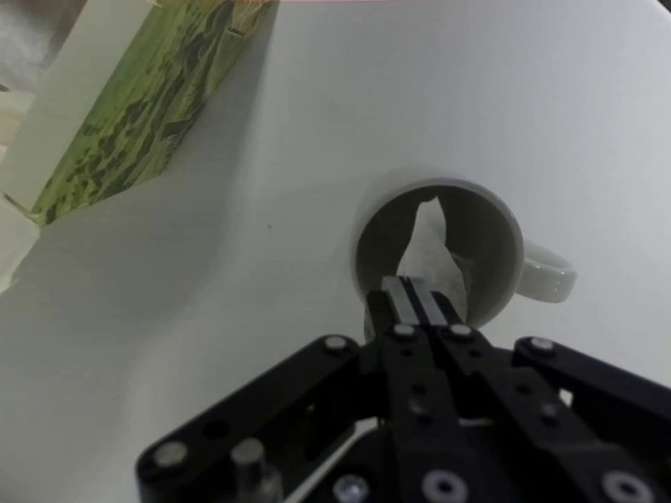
- What's nearer the camera in this picture, the point at (662,155) or the point at (14,60)?
= point at (14,60)
- Distance between the point at (667,60) and the point at (22,207) please
I need it in metres. No need to be exact.
= 0.32
- quick q: the point at (605,478) farther from cam than the point at (667,60)?
= No
- Guess how far the point at (212,249) is from the lens. I need it in metres. No need to be exact.
= 0.33
- Quick check: how far is the point at (212,249) from the point at (14,60) (metres)? No need to be exact.
= 0.15
